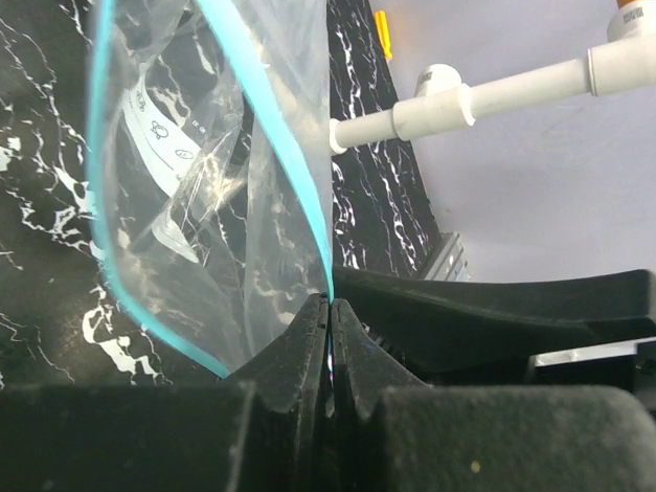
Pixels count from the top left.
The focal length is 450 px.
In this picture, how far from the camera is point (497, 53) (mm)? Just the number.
625
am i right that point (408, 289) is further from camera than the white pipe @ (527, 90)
No.
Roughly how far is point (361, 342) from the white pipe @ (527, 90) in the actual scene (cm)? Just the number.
30.5
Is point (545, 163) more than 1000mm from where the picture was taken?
No.
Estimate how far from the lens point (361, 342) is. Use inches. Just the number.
3.9
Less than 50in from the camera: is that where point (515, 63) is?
Yes.
